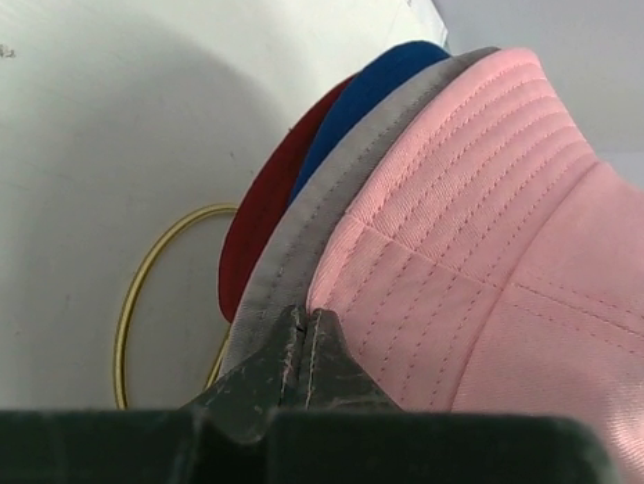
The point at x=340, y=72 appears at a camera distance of 39.0 cm.
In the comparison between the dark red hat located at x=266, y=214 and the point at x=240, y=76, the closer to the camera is the dark red hat located at x=266, y=214.
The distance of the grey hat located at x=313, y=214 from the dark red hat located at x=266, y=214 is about 2.6 cm.
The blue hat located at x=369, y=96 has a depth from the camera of 17.0 cm.
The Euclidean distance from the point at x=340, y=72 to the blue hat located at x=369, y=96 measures 23.2 cm.
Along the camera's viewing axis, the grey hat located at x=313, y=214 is 14.6 cm out.
